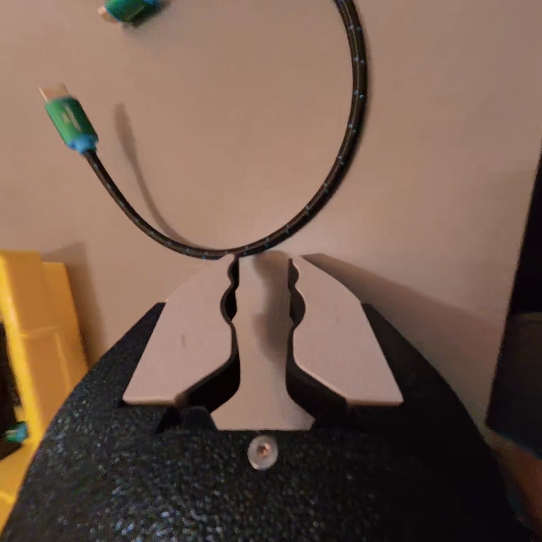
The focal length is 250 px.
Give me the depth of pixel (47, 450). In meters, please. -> 0.050 meters
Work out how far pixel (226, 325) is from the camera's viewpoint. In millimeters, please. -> 83 millimeters
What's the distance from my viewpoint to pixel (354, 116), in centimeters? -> 12.4 centimeters
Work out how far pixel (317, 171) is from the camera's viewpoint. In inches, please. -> 5.5 inches
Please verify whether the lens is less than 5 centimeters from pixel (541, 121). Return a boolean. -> false
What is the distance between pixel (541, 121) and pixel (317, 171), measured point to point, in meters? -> 0.089 meters
